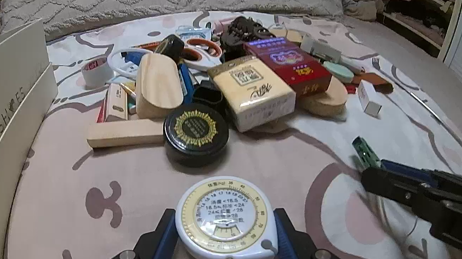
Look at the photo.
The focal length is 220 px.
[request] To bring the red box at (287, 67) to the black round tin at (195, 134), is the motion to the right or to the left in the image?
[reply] Left
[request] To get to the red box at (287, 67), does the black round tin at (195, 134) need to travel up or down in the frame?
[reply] Up
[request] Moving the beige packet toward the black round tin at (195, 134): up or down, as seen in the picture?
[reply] Down
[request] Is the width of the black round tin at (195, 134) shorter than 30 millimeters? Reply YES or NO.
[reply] NO
